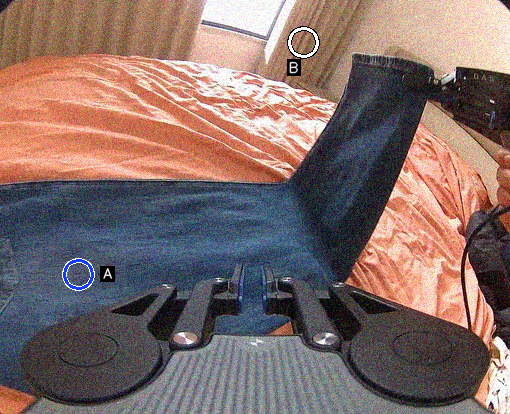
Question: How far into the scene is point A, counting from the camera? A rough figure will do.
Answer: ~190 millimetres

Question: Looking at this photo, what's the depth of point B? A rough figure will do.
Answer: ~1446 millimetres

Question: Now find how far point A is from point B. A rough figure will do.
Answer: ~1939 millimetres

